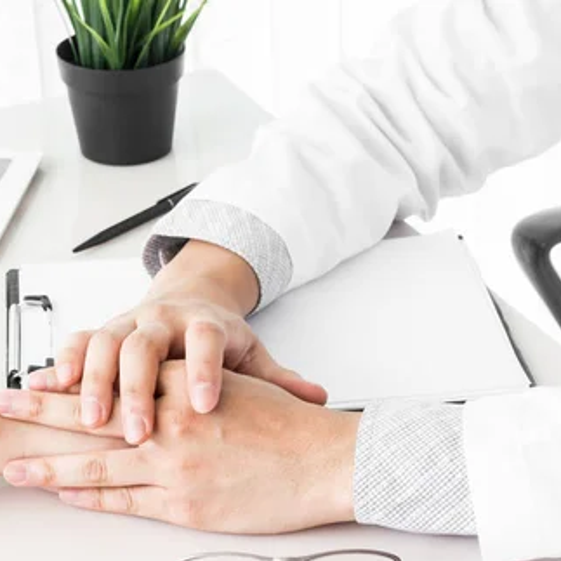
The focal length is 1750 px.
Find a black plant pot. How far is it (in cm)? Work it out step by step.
Location: (122, 108)
Edges: (63, 80), (172, 132)
Apparent size = sqrt((172 - 63)**2 + (132 - 80)**2) = 121 px
Actual size ~ 8.9 cm
Distance from the camera = focal length * actual size / apparent size = 1750 * 8.9 / 121 = 128.7 cm
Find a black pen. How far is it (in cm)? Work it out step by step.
Location: (136, 219)
Edges: (73, 252), (197, 184)
Apparent size = sqrt((197 - 73)**2 + (252 - 184)**2) = 141 px
Actual size ~ 9.9 cm
Distance from the camera = focal length * actual size / apparent size = 1750 * 9.9 / 141 = 122.9 cm
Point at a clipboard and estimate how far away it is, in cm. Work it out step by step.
Location: (318, 322)
Edges: (11, 306), (511, 337)
Apparent size = sqrt((511 - 11)**2 + (337 - 306)**2) = 501 px
Actual size ~ 31.0 cm
Distance from the camera = focal length * actual size / apparent size = 1750 * 31.0 / 501 = 108.3 cm
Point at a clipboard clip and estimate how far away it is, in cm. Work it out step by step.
Location: (18, 337)
Edges: (16, 388), (37, 296)
Apparent size = sqrt((37 - 16)**2 + (388 - 296)**2) = 94 px
Actual size ~ 5.9 cm
Distance from the camera = focal length * actual size / apparent size = 1750 * 5.9 / 94 = 109.8 cm
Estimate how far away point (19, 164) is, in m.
1.29
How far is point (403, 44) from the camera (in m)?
1.24
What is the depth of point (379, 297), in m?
1.10
